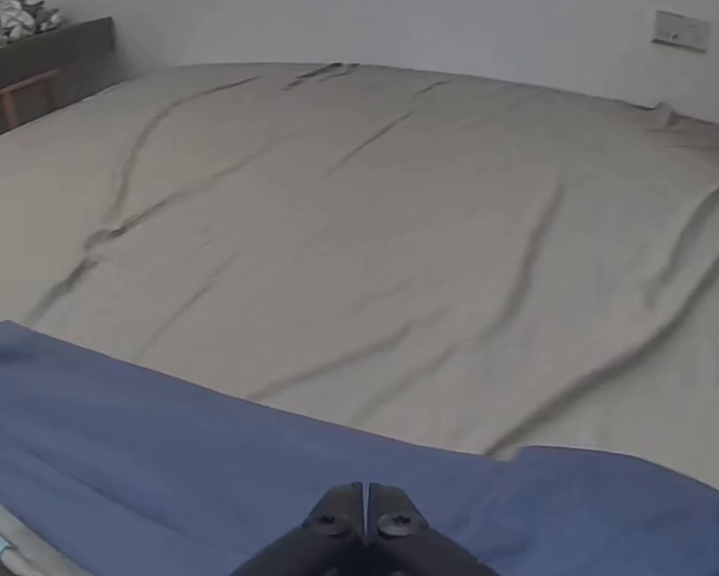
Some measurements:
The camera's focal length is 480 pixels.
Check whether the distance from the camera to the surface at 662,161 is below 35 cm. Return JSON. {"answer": false}
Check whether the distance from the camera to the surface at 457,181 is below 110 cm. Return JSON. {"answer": true}
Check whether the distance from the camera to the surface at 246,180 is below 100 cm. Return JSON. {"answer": true}
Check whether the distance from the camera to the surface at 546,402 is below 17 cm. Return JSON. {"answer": false}
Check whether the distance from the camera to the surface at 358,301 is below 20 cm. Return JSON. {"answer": false}
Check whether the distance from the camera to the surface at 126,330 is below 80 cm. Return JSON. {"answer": true}
